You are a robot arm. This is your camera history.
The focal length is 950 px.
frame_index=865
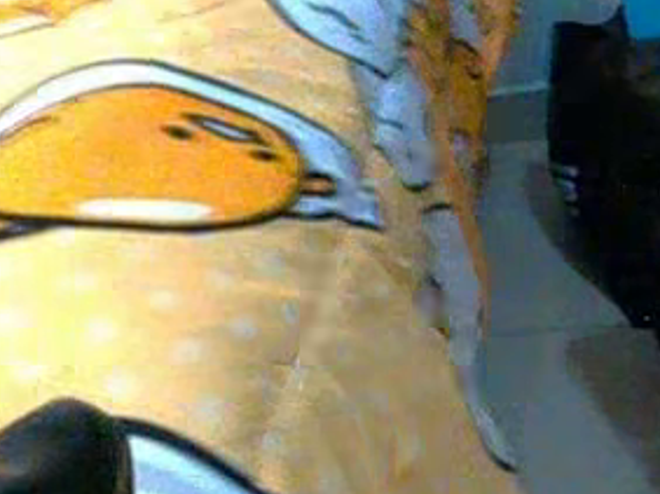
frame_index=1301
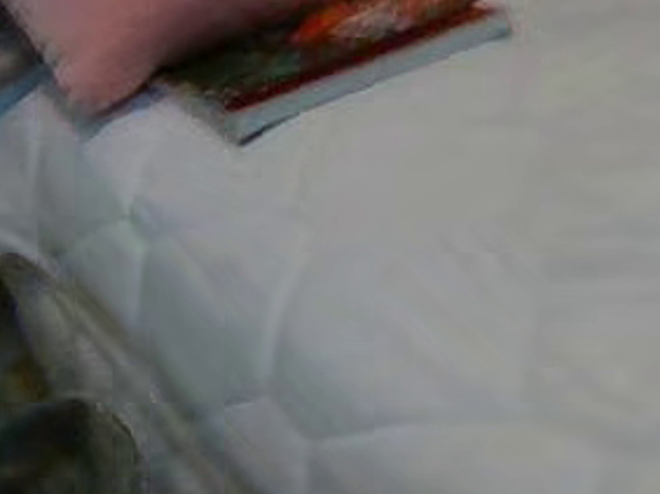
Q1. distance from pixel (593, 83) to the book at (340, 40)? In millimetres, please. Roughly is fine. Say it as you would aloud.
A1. one hundred sixty-four millimetres

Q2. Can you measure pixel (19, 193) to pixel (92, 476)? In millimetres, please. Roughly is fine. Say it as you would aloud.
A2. five hundred ninety-two millimetres

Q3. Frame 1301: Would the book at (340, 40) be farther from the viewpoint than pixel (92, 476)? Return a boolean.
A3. true

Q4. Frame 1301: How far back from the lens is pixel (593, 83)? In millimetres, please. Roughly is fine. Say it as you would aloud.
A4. five hundred forty-three millimetres

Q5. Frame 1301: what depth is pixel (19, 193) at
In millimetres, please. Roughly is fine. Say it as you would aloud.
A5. six hundred fifty millimetres

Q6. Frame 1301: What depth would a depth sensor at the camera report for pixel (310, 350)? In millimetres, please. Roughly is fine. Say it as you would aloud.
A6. three hundred eighty-five millimetres

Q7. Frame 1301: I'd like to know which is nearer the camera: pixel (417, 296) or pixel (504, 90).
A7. pixel (417, 296)

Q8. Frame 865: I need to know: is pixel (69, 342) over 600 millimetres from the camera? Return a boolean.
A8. false

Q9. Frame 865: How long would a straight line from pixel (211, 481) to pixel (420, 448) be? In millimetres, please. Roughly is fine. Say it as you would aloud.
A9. one hundred thirty-six millimetres

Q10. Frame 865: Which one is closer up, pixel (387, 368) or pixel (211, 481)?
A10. pixel (211, 481)

